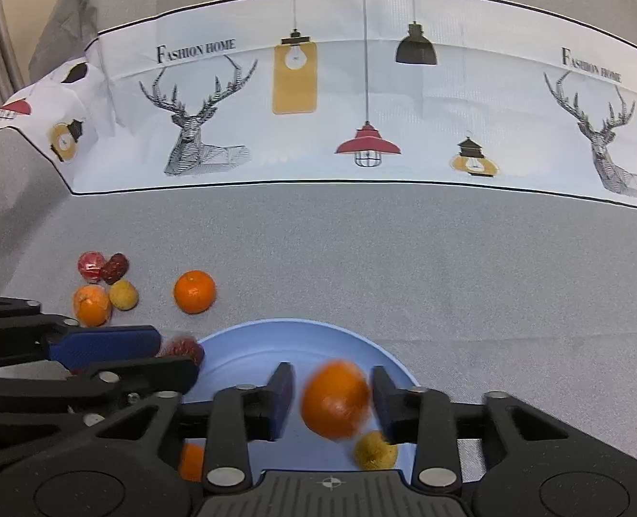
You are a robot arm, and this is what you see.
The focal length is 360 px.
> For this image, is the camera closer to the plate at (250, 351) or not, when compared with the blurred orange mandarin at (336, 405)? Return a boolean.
False
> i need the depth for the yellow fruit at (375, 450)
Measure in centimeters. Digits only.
18.1
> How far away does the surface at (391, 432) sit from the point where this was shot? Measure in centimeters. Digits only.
9.4
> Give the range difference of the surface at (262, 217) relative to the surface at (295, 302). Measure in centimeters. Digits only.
8.1
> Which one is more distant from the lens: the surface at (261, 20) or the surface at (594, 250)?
surface at (261, 20)
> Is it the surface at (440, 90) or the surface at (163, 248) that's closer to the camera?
surface at (163, 248)
